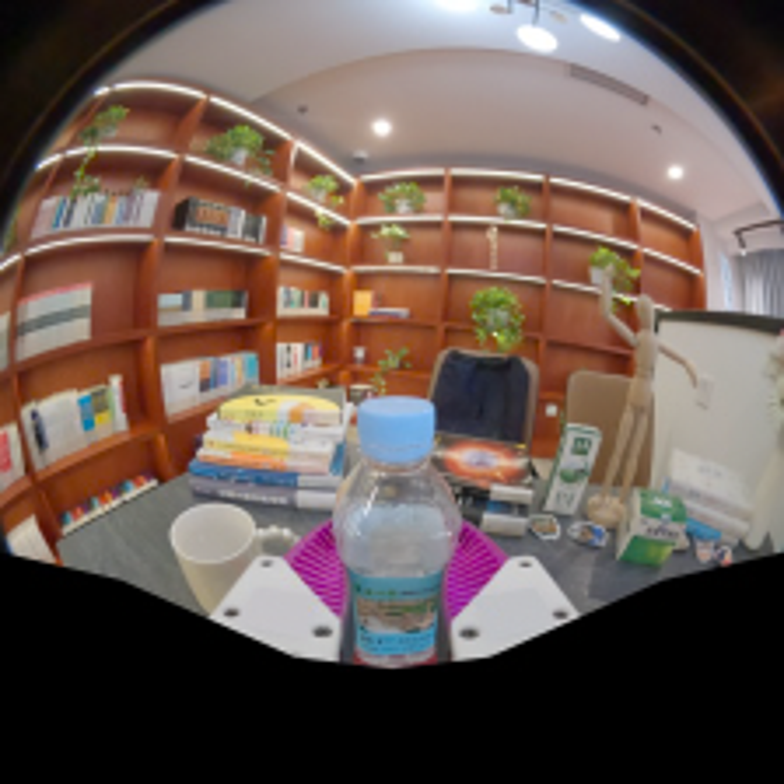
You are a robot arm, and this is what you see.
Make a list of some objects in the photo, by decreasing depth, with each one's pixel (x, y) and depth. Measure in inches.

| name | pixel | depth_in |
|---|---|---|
| green potted plant | [393, 358] | 96.2 |
| wooden bookshelf | [365, 267] | 91.0 |
| green potted plant | [393, 236] | 85.8 |
| green potted plant | [404, 197] | 79.8 |
| green potted plant | [498, 316] | 78.7 |
| green potted plant | [509, 201] | 70.8 |
| green potted plant | [600, 260] | 63.0 |
| black office chair | [470, 393] | 38.2 |
| beige chair | [593, 397] | 33.1 |
| book | [470, 463] | 17.1 |
| book | [260, 477] | 14.9 |
| book | [225, 491] | 14.2 |
| green and white box | [579, 446] | 13.7 |
| wooden mannequin figure | [645, 344] | 11.1 |
| white mug | [211, 544] | 8.8 |

